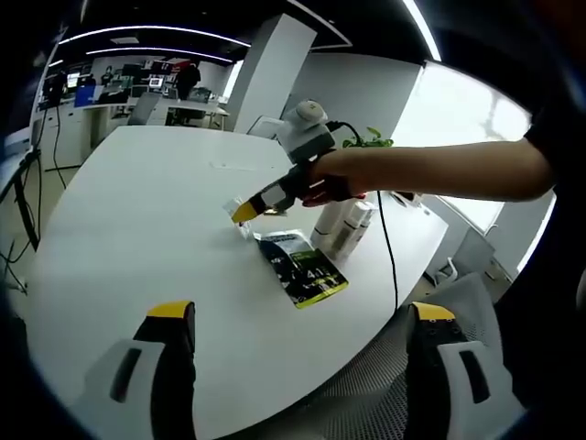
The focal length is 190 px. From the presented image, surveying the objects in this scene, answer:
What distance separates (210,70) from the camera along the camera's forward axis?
438.7cm

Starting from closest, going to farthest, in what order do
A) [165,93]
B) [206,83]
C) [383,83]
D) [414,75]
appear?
[414,75]
[383,83]
[165,93]
[206,83]

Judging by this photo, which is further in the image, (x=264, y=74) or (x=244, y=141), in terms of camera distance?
(x=264, y=74)

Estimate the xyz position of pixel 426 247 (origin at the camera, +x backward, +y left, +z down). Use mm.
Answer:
(-657, -521, 115)

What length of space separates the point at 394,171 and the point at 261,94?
2.949m

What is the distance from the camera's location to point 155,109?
4.654 ft

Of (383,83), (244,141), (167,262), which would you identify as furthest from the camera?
(383,83)

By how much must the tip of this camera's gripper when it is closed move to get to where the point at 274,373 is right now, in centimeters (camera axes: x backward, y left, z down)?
(-3.8, 2.3, 11.8)

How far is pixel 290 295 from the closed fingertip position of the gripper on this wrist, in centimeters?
15.7

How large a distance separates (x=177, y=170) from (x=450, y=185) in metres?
0.590

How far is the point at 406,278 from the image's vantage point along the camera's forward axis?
417mm

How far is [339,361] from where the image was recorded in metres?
0.196

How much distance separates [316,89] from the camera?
3017 mm

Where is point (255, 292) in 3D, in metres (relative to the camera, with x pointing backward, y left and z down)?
(-0.251, 0.058, 0.101)

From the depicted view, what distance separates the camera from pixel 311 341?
0.214m

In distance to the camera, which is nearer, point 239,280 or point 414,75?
point 239,280

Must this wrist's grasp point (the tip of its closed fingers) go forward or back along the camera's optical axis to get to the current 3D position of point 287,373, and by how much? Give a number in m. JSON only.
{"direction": "forward", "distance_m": 0.042}

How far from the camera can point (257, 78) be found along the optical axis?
2.227m

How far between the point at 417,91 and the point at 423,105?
0.257m

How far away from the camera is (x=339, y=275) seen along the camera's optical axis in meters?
0.340

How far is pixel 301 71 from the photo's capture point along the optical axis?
10.446 feet

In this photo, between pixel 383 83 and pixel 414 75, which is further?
pixel 383 83

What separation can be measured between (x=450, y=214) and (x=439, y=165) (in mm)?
2285

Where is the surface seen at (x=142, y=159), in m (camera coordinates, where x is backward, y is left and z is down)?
(-0.417, 0.460, -0.176)

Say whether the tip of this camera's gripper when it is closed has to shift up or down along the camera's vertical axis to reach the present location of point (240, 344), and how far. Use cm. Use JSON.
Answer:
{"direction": "down", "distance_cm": 9.0}

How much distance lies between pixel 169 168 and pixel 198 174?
0.090 meters

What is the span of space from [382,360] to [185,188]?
0.500 meters
